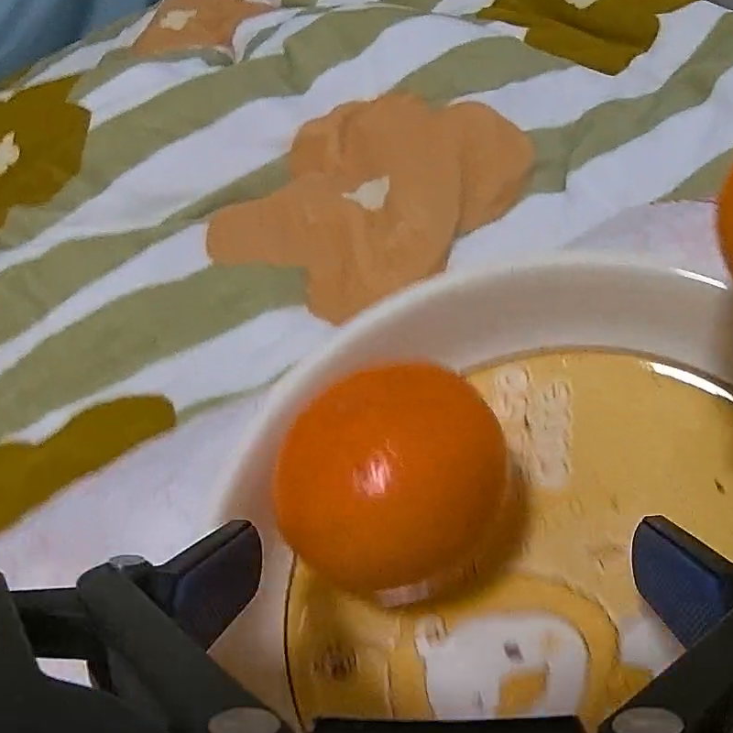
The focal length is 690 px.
- the small orange mandarin at 393,467 grasp width: 5.7 cm
- measured depth of the small orange mandarin at 393,467: 15.3 cm
